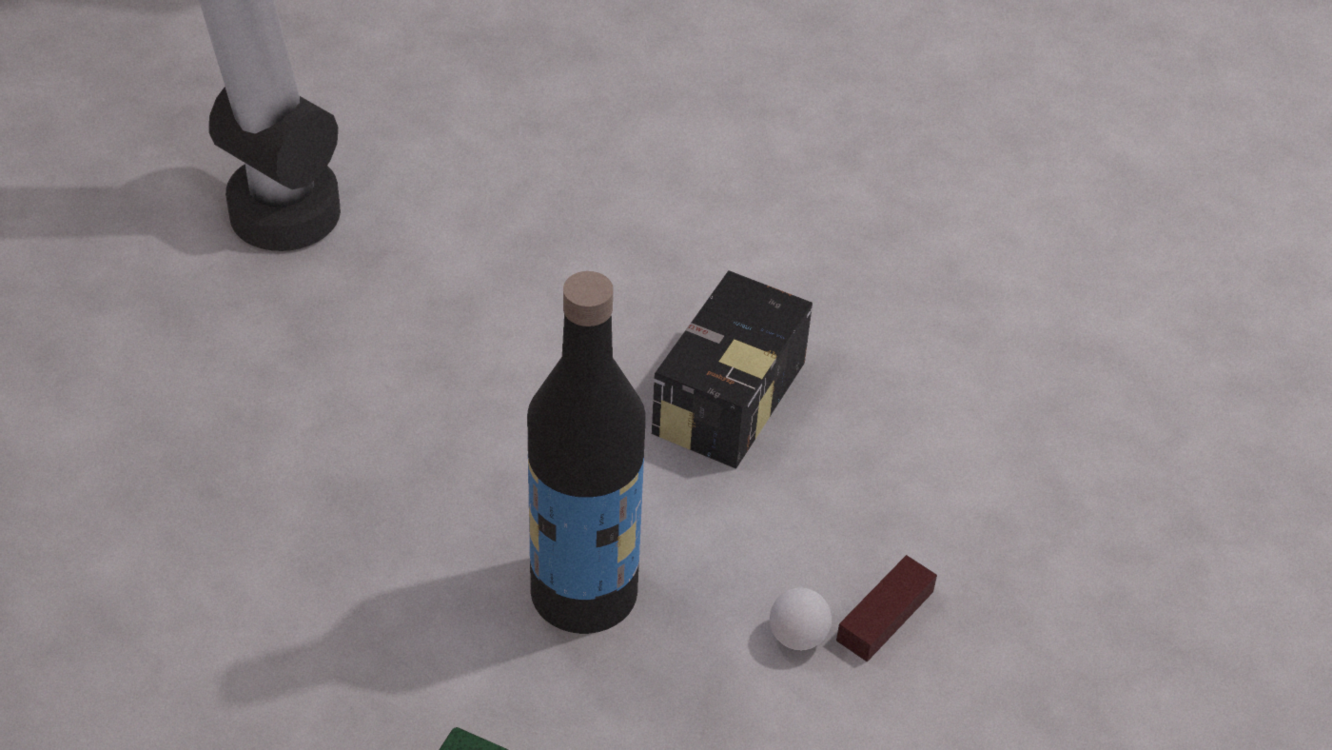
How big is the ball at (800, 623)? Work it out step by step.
Actual span ~ 4.1 cm
Edges: (800, 588), (800, 649)
Span in pixels = 649 - 588 = 61 px
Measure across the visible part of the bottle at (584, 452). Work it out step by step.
Actual span ~ 7.4 cm
Edges: (528, 452), (643, 452)
Span in pixels = 643 - 528 = 115 px
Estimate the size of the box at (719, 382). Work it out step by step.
Actual span ~ 14.1 cm
Edges: (679, 445), (779, 290)
Span in pixels = sqrt((779 - 679)**2 + (445 - 290)**2) = 184 px
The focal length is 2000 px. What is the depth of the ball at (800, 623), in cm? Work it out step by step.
Distance from the camera = focal length * actual span / span in pixels = 2000 * 4.1 / 61 = 134.4 cm
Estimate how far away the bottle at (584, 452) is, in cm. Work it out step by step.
Distance from the camera = focal length * actual span / span in pixels = 2000 * 7.4 / 115 = 128.7 cm
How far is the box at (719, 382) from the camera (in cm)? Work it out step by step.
Distance from the camera = focal length * actual span / span in pixels = 2000 * 14.1 / 184 = 153.3 cm
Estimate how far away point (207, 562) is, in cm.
142.1
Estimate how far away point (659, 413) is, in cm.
149.6
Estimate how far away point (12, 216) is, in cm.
165.3
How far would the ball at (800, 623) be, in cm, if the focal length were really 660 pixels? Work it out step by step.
Distance from the camera = focal length * actual span / span in pixels = 660 * 4.1 / 61 = 44.4 cm
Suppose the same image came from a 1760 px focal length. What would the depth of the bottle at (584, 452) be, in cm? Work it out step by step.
Distance from the camera = focal length * actual span / span in pixels = 1760 * 7.4 / 115 = 113.3 cm
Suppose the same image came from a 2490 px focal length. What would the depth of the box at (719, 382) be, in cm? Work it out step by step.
Distance from the camera = focal length * actual span / span in pixels = 2490 * 14.1 / 184 = 190.8 cm
